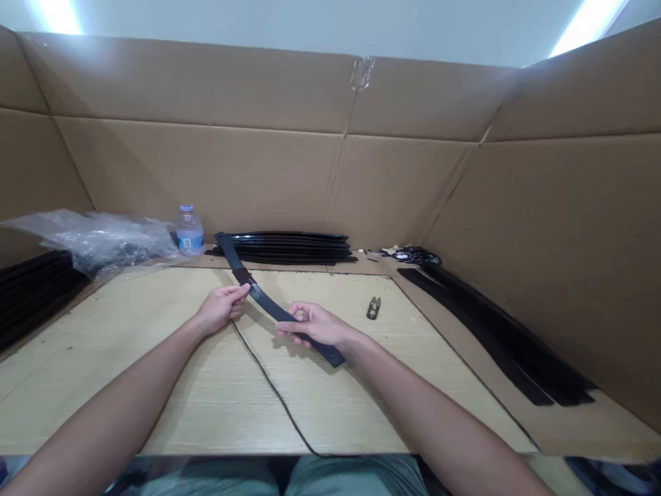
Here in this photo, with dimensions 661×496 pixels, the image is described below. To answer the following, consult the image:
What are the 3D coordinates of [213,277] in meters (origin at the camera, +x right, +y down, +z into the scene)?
(-0.292, 0.101, 0.501)

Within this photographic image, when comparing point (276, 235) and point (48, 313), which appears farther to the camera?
point (276, 235)

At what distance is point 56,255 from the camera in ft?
1.24

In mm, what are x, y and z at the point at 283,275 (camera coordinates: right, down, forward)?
(-129, 99, 582)

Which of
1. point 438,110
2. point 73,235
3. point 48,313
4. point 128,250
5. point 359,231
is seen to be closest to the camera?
point 48,313

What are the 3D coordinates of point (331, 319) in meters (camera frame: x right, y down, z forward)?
(0.000, 0.148, 0.348)

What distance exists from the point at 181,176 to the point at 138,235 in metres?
0.26

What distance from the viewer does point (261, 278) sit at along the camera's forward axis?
0.55 meters

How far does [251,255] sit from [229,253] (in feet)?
0.62

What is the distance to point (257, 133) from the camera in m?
0.52

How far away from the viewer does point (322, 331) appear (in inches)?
12.84

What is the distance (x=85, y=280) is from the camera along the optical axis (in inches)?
15.23

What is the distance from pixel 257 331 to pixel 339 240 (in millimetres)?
443

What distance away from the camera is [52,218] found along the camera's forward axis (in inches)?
15.26

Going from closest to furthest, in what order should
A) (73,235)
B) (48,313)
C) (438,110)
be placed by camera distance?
(48,313)
(73,235)
(438,110)

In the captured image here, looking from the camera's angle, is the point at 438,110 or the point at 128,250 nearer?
the point at 128,250

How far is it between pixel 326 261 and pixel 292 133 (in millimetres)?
466

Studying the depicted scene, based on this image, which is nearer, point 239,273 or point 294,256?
point 239,273

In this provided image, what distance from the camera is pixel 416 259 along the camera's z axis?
78.2cm

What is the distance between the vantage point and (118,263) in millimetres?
459

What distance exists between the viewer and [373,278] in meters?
0.65

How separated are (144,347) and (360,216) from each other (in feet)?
2.29

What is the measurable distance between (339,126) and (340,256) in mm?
465
